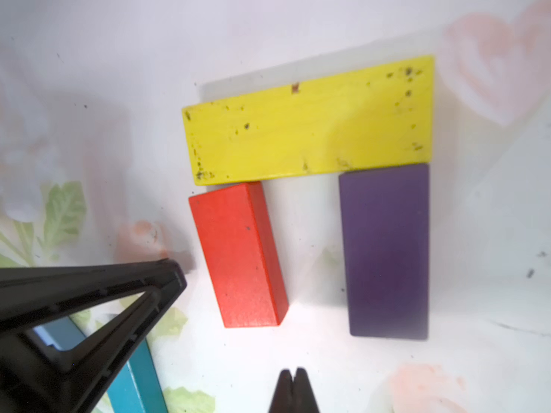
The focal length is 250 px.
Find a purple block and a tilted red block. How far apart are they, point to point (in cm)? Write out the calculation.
Purple block: at (386, 249), depth ≈ 8.8 cm
Tilted red block: at (239, 256), depth ≈ 10.6 cm
Offset across the image ≈ 5.5 cm
Depth offset = 10.6 - 8.8 = 1.8 cm
Straight-line distance = √(offset across the image² + depth offset²) = √(5.5² + 1.8²) = 5.8 cm
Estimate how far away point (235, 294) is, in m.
0.112
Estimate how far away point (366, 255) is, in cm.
9.0
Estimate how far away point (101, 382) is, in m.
0.108
